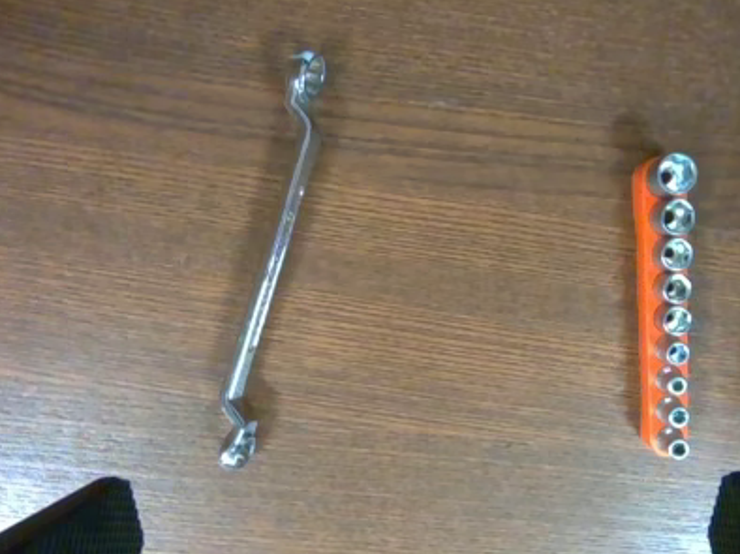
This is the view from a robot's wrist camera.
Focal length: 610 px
fingertip approach distance the wrench at (305,85) - 0.17 m
lateral correction for the wrench at (305,85) - left 0.05 m
